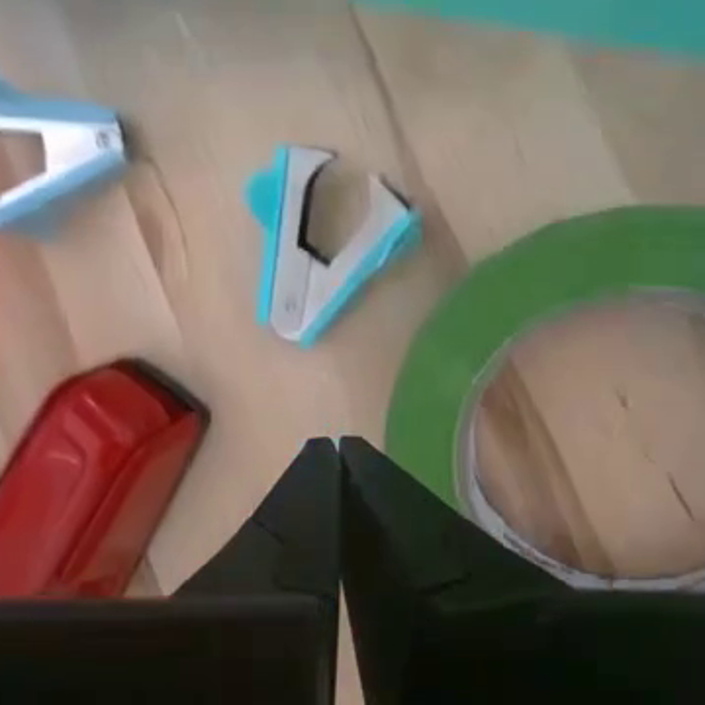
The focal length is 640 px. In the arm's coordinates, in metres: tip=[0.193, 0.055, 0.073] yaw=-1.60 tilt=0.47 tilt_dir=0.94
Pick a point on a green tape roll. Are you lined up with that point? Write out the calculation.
Green tape roll: at (637, 392)
Where the gripper would land: (419, 400)
Error right in the image ≈ 0.055 m
Error up in the image ≈ 0.004 m
Image right, in the arm's axes = (cos(yaw), sin(yaw)) = (cos(-1.60), sin(-1.60)) = (-0.029, -1.000)
Image up, in the arm's axes = (-sin(yaw), cos(yaw)) = (1.000, -0.029)
Move = error right × image right + error up × image up = 0.055 × (-0.029, -1.000) + 0.004 × (1.000, -0.029) = (0.002, -0.055) m
Goal = tip + move = (0.193, 0.055) + (0.002, -0.055) = (0.195, 0.000) m
Distance to move = √(0.002² + (-0.055)²) = 0.055 m
Lined up (within 0.02 m)? 0.055 ≥ 0.02, so no
